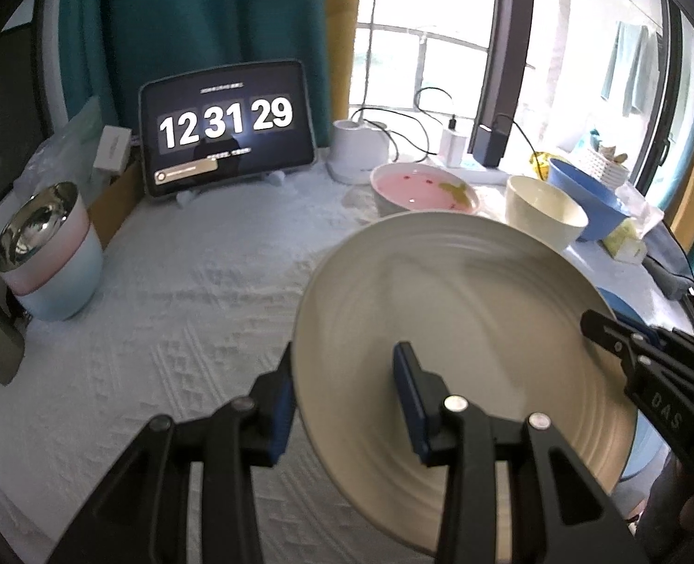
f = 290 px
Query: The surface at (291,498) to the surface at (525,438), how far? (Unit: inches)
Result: ~5.2 inches
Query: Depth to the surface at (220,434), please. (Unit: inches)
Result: ~2.5 inches
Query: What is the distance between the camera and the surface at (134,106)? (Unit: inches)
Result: ~12.2 inches
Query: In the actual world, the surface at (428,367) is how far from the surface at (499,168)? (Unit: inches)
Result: ~17.5 inches
